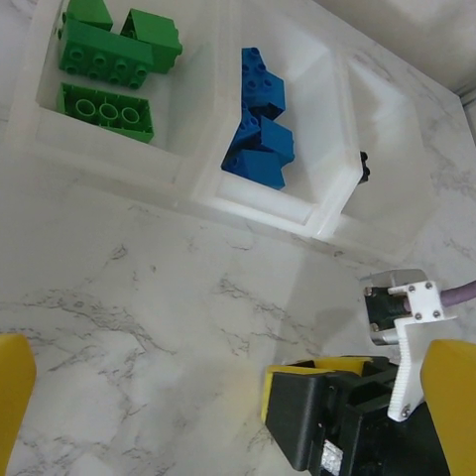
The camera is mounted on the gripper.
Prompt: I'm wondering whether the green brick near (96,54) is less wide than 20 mm.
a. Yes
b. No
Response: b.

Prompt: Check the length of the green brick near (96,54).
a. 64 mm
b. 41 mm
Response: a.

Prompt: what is distance of the green lego near (122,114) to the camera
a. 277 mm
b. 449 mm
Response: a.

